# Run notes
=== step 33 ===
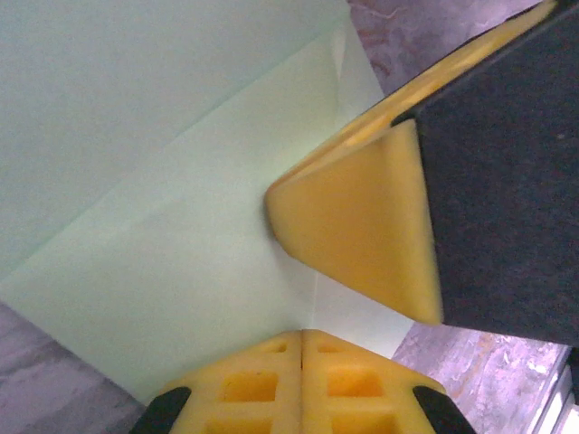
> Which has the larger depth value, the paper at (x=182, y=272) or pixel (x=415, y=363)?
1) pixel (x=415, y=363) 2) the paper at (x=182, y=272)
1) pixel (x=415, y=363)
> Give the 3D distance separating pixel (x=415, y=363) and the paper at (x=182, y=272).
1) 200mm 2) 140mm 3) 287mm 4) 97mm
4) 97mm
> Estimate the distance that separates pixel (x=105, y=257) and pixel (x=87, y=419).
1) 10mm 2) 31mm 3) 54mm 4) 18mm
2) 31mm
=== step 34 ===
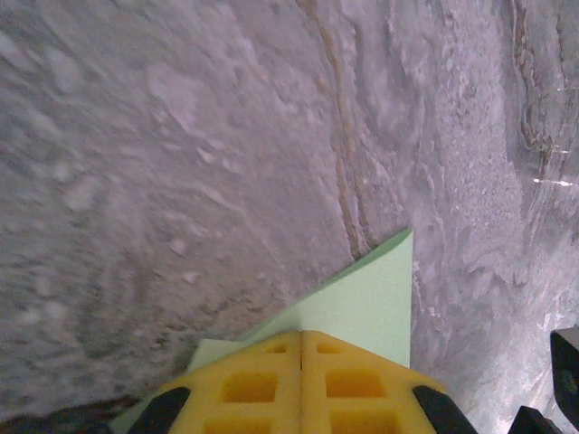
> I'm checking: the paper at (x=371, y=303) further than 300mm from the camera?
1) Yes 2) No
2) No
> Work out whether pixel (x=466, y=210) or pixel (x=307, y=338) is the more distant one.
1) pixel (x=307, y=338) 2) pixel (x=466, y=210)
2) pixel (x=466, y=210)
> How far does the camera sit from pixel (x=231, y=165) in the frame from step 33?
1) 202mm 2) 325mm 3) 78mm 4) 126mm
3) 78mm
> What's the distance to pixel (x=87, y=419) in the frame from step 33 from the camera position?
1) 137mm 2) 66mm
2) 66mm
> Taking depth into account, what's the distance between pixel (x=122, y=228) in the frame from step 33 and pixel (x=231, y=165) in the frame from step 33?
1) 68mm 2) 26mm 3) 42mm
2) 26mm
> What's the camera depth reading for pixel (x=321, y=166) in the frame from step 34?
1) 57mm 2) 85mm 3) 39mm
2) 85mm
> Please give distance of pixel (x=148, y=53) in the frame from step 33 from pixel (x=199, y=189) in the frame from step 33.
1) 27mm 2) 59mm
1) 27mm
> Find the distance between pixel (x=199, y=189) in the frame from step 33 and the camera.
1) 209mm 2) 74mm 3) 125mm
2) 74mm
